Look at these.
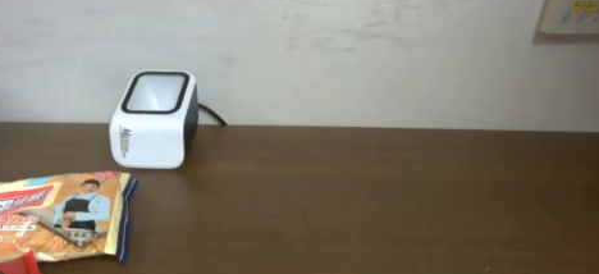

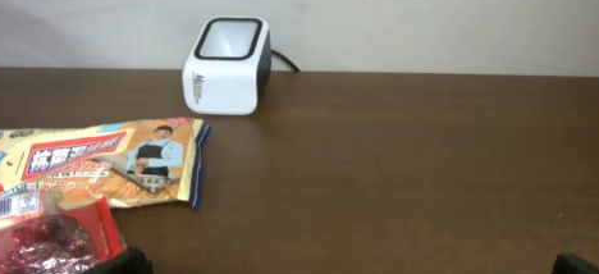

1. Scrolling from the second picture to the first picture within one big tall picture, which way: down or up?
up
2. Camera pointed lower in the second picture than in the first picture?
yes
